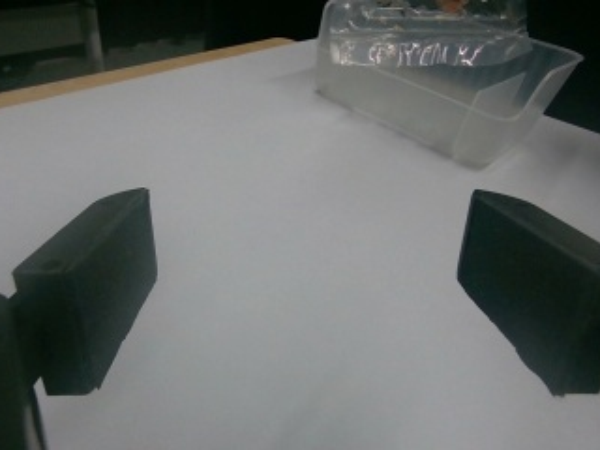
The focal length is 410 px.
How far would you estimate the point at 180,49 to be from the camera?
2405mm

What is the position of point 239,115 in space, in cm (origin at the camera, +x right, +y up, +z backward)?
(-6.0, 10.8, -39.7)

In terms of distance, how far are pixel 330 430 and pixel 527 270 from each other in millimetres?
130

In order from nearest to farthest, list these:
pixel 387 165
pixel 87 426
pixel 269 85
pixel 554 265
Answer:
pixel 554 265, pixel 87 426, pixel 387 165, pixel 269 85

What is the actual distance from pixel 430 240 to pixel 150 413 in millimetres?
209

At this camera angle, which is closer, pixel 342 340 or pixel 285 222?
pixel 342 340

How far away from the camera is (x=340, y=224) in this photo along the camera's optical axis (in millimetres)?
287

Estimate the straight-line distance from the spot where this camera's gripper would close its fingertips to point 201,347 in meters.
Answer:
0.117

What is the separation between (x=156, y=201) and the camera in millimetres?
273

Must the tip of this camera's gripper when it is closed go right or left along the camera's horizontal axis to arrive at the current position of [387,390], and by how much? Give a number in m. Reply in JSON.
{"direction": "right", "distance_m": 0.041}

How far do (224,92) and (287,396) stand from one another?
343mm

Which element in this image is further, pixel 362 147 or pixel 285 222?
pixel 362 147

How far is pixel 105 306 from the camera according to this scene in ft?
0.250

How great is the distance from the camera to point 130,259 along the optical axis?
0.285 feet

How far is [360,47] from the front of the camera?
435 mm

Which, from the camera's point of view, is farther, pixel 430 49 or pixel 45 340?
pixel 430 49

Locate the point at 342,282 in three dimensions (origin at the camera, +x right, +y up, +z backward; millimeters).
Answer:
(25, -34, -244)

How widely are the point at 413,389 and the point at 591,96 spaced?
20.87 inches

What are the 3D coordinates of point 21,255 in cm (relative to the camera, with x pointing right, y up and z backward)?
(-15.3, -1.7, -21.7)

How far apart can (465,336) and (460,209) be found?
13.2 cm

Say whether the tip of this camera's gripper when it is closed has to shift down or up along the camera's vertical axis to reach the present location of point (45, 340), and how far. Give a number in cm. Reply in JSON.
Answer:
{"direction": "down", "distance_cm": 2.4}

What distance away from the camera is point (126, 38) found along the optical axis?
217.4 cm

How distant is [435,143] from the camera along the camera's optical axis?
0.400 m

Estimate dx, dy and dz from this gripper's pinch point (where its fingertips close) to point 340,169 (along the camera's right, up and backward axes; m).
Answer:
(0.034, 0.042, -0.239)

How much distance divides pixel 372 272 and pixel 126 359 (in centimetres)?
14.7

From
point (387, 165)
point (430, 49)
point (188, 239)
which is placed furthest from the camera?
point (430, 49)

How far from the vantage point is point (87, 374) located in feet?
0.233
